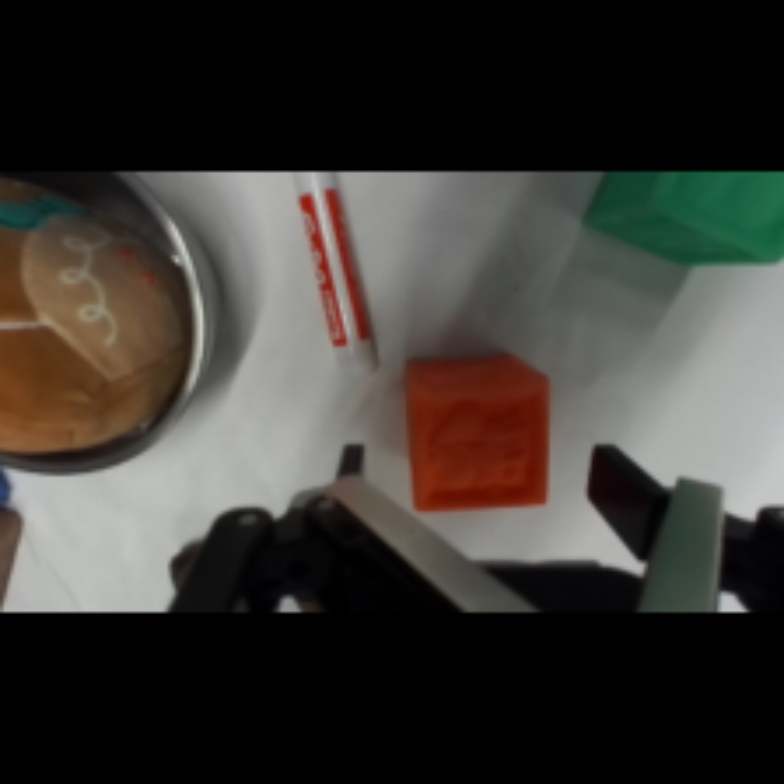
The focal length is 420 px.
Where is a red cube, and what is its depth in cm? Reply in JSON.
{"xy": [477, 432], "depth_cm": 17.0}
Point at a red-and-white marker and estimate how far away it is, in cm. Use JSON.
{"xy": [337, 267], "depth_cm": 18.7}
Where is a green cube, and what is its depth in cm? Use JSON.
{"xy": [691, 215], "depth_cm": 14.8}
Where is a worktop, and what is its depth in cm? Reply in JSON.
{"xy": [264, 474], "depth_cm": 23.0}
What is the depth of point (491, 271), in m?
0.20
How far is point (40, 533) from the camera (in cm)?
24.0
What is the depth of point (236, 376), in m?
0.22
